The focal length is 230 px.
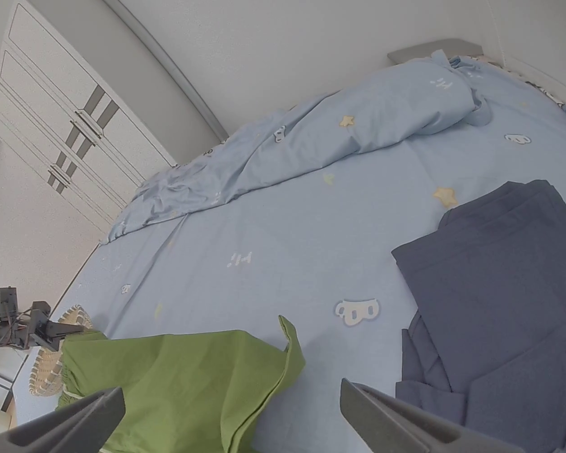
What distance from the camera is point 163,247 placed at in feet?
1.964

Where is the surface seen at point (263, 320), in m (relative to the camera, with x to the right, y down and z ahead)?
(-0.023, 0.122, 0.290)

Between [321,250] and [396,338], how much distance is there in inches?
6.33

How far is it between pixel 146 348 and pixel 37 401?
2.120ft

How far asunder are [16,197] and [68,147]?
3.563 ft

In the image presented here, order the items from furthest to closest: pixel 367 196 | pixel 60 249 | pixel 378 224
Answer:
1. pixel 60 249
2. pixel 367 196
3. pixel 378 224

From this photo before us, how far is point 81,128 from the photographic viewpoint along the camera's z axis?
112.3 centimetres

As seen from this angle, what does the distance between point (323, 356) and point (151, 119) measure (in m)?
1.420

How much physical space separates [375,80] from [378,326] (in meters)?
0.590

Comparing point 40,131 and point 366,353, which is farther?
point 40,131

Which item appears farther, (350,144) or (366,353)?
(350,144)

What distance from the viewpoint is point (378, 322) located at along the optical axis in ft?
0.753

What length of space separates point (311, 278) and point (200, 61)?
1.564m

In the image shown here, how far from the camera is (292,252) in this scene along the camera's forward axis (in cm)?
36.3

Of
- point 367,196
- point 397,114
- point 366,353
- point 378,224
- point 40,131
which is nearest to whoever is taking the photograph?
point 366,353

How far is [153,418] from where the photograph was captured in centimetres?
16.1

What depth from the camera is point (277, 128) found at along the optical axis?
0.626 meters

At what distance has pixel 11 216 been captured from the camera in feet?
4.502

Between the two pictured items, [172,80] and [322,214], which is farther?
[172,80]

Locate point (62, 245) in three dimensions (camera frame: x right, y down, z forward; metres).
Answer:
(-2.323, 0.096, 1.801)

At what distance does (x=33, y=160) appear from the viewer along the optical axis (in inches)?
53.26

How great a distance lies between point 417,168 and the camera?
0.379 metres

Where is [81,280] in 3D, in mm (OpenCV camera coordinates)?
(-966, 228, 840)
